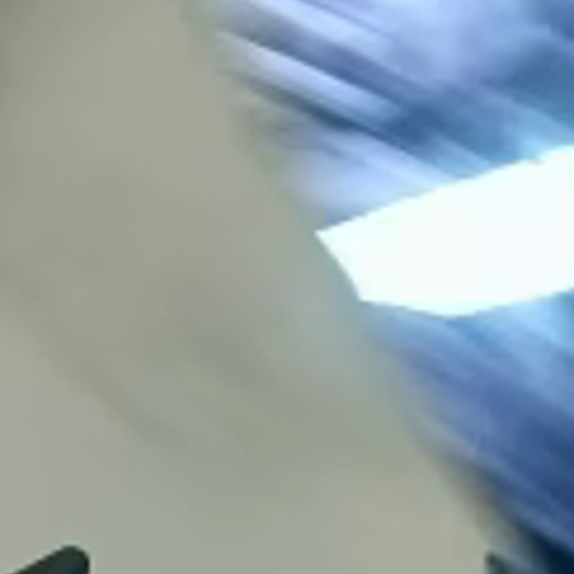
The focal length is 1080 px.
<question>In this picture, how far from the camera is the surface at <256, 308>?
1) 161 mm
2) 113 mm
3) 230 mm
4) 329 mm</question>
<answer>4</answer>
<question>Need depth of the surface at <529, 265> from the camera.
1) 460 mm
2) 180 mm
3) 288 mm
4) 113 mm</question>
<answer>3</answer>
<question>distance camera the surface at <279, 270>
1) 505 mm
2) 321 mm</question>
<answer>2</answer>
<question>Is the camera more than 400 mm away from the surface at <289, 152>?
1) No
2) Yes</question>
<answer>1</answer>
